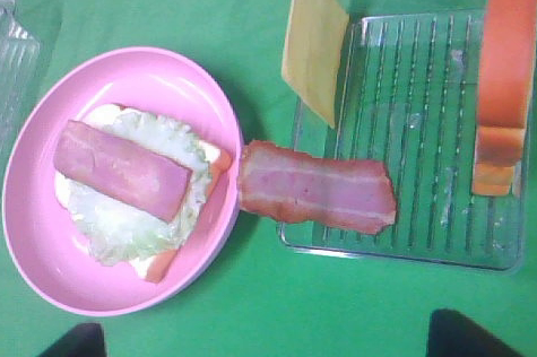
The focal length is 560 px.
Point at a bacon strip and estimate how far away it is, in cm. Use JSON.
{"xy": [288, 185], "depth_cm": 33.8}
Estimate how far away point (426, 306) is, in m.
0.341
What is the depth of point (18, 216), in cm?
45.1
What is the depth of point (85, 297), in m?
0.412
